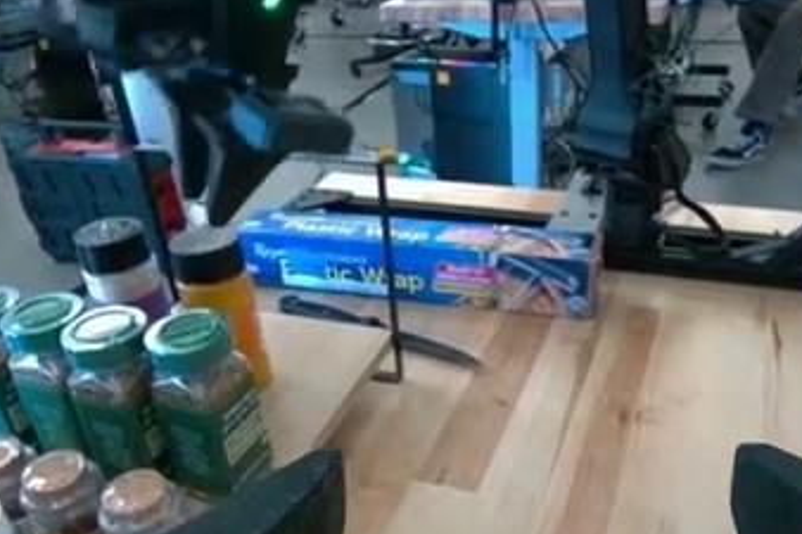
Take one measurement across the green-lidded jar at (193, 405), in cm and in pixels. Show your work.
True size: about 5.3 cm
Edges: (156, 415), (255, 389)
Size in the image = sqrt((255 - 156)^2 + (415 - 389)^2) = 102 px
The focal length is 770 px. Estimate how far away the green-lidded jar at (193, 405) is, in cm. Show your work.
Distance = focal length * true size / size in the image = 770 * 5.3 / 102 = 40.0 cm
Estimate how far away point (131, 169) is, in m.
2.57
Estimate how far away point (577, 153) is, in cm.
72.1
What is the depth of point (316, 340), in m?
0.59
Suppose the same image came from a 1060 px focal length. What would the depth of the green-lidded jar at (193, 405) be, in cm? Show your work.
Distance = focal length * true size / size in the image = 1060 * 5.3 / 102 = 55.1 cm
